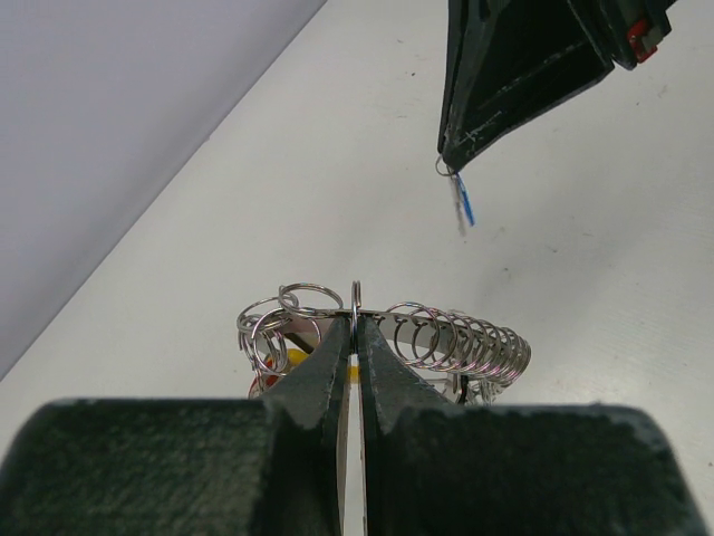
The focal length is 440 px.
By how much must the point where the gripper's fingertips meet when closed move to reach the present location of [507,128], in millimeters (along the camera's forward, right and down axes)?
(61, 72, -87)

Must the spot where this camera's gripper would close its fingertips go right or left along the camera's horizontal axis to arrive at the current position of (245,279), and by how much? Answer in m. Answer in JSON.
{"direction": "left", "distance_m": 0.123}

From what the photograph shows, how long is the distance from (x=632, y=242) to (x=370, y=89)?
0.367 metres

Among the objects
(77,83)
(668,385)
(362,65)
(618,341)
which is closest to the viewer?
(668,385)

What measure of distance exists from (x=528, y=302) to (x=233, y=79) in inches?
22.07

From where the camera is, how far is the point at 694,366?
0.976ft

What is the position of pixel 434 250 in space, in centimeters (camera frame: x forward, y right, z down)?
(41.6, 7.3, -2.0)

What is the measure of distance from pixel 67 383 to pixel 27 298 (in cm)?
14.5

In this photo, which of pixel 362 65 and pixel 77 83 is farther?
pixel 362 65

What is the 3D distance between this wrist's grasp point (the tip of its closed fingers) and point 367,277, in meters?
0.279

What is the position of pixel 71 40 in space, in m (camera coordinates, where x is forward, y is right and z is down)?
(0.504, -0.333, -0.270)

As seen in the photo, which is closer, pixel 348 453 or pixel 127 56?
pixel 348 453

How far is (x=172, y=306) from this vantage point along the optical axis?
1.651ft

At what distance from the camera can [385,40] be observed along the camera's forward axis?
612 mm

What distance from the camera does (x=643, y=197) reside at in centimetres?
36.9

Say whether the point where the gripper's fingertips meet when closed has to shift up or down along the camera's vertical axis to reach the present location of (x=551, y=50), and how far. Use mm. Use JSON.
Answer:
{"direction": "up", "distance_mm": 110}

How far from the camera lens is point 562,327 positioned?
34.0cm

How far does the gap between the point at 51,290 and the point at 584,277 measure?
25.05 inches

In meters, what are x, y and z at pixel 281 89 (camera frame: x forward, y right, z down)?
(0.641, -0.112, -0.268)

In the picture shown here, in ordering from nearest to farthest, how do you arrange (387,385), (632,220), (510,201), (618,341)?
1. (387,385)
2. (618,341)
3. (632,220)
4. (510,201)

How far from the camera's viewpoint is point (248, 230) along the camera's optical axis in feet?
1.705

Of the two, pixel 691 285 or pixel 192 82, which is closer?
pixel 691 285

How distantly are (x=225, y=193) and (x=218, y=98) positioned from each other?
0.195 metres

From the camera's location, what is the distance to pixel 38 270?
0.560 m

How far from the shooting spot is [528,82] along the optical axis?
0.190 m

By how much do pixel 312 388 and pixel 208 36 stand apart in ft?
2.224

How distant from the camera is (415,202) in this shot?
45.2 centimetres
